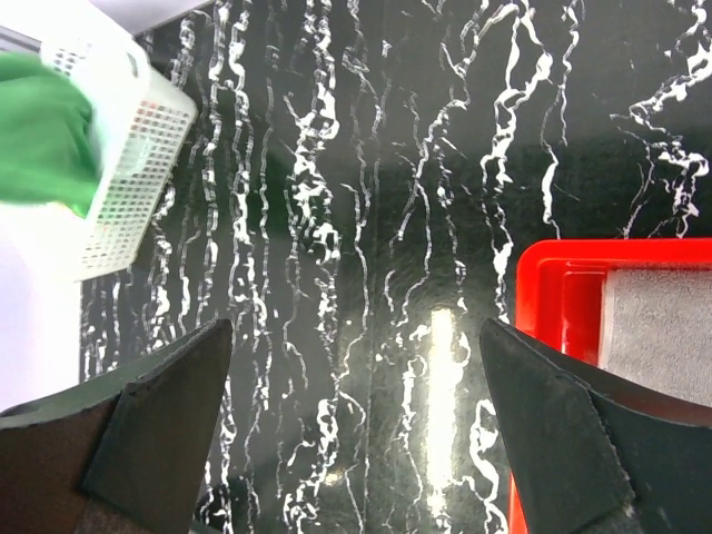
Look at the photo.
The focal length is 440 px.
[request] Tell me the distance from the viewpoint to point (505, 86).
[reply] about 0.374m
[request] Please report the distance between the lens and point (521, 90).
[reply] about 0.368m
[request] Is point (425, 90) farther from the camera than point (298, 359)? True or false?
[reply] false
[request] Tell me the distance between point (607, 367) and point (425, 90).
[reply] about 0.287m
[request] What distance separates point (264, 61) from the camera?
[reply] about 0.528m
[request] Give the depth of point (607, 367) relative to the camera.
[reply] about 0.307m
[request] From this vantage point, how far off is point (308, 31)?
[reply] about 0.492m
